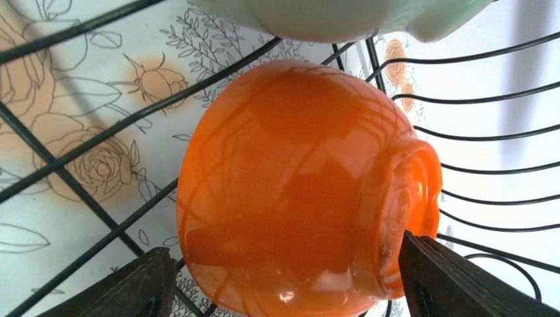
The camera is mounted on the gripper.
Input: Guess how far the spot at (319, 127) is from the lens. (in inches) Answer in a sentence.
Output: The depth of the spot at (319, 127) is 3.6 inches.
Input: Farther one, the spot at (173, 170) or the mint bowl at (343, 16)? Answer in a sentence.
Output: For the spot at (173, 170) versus the mint bowl at (343, 16), the deeper object is the spot at (173, 170).
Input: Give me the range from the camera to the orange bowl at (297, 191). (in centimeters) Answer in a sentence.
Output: Along the camera's viewing axis, the orange bowl at (297, 191) is 8.7 centimeters out.
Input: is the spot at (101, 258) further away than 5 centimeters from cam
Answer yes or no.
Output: yes
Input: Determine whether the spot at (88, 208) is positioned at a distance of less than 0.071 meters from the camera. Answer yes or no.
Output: no
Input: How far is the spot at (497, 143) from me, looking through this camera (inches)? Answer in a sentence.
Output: The spot at (497, 143) lies at roughly 11.2 inches from the camera.
